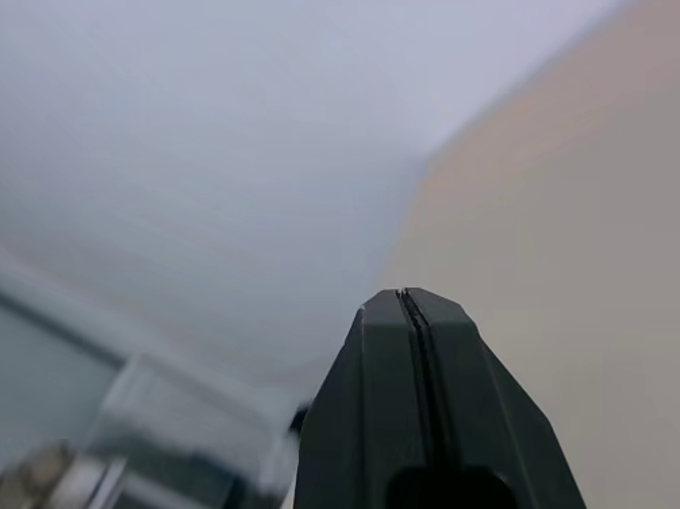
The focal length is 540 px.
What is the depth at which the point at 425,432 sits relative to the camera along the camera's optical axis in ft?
0.211

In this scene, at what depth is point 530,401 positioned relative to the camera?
0.220 feet

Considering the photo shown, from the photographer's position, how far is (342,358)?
7.5 cm

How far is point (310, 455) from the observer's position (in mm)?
62

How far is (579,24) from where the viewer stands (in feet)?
1.948

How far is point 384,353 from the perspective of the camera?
0.072 meters

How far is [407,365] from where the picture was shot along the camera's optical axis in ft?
0.229

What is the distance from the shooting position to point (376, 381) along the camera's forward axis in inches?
2.65

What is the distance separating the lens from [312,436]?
0.064 m

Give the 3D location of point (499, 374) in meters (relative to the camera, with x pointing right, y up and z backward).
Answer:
(0.021, -0.016, -0.069)
